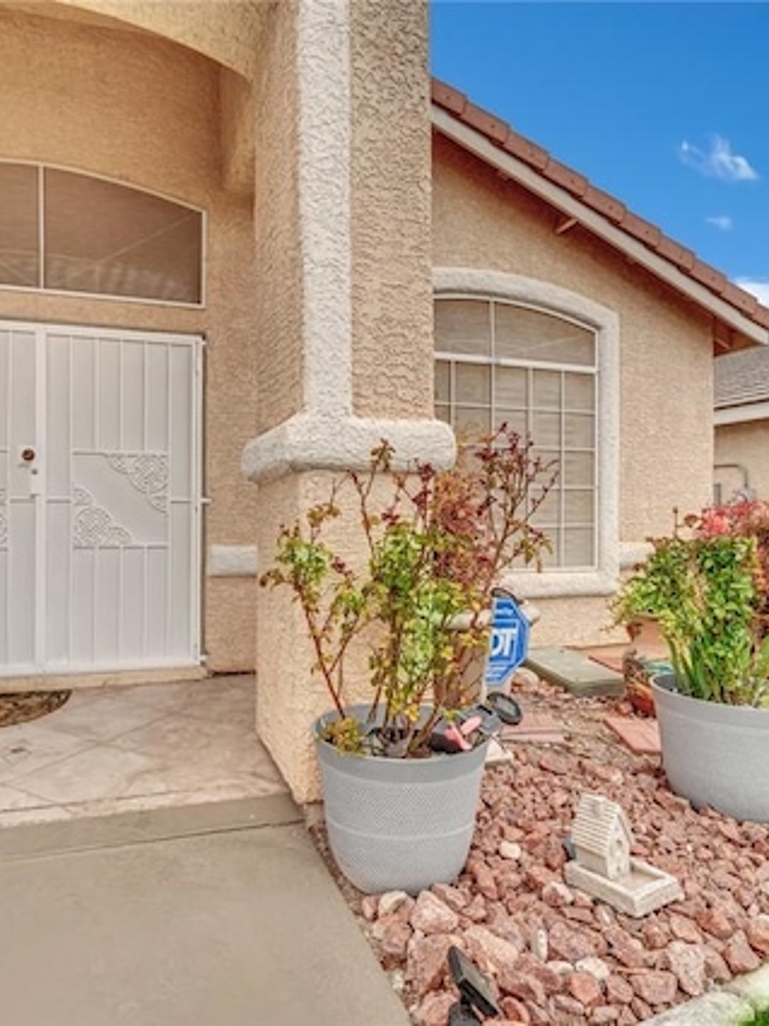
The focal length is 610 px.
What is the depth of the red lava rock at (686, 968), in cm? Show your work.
Edges: (691, 943), (691, 995)
True size ≈ 18.1 cm
Apparent size = 995 − 943 = 52 px
Depth = focal length × true size / apparent size = 610 × 18.1 / 52 = 212.3 cm
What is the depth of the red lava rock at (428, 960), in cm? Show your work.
Edges: (428, 936), (428, 992)
True size ≈ 19.0 cm
Apparent size = 992 − 936 = 56 px
Depth = focal length × true size / apparent size = 610 × 19.0 / 56 = 207.0 cm
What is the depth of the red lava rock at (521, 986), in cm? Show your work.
Edges: (495, 978), (547, 994)
True size ≈ 17.6 cm
Apparent size = √((547 − 495)² + (994 − 978)²) = 54 px
Depth = focal length × true size / apparent size = 610 × 17.6 / 54 = 198.8 cm
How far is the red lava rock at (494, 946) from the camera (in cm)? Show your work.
Edges: (462, 935), (514, 965)
True size ≈ 21.1 cm
Apparent size = √((514 − 462)² + (965 − 935)²) = 60 px
Depth = focal length × true size / apparent size = 610 × 21.1 / 60 = 214.5 cm
